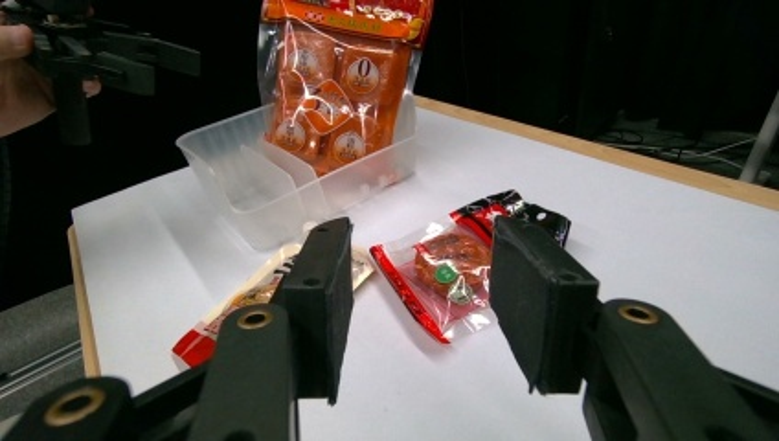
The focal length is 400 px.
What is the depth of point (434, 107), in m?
0.70
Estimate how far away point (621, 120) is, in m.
2.06
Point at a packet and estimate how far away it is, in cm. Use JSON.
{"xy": [338, 48], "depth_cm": 43.5}
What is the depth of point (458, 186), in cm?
44.3
